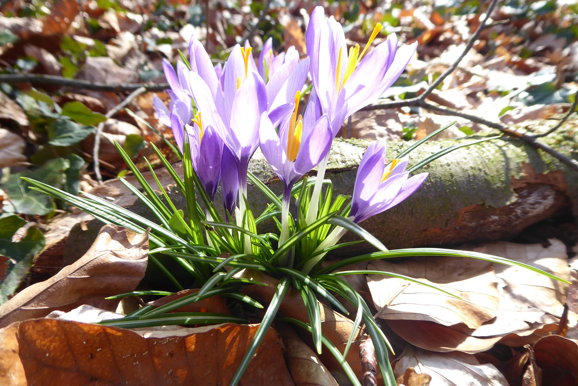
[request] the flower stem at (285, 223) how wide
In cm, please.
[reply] It's about 0.4 cm across.
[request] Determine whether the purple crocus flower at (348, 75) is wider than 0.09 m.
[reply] nope
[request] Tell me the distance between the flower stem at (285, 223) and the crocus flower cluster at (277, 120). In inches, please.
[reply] My estimate is 2.2 in.
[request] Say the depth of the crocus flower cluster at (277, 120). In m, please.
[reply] Looks like 0.176 m.
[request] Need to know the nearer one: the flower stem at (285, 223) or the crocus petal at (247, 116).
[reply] Closer: the crocus petal
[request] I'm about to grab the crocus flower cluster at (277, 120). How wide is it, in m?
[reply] I'd estimate 0.129 m.
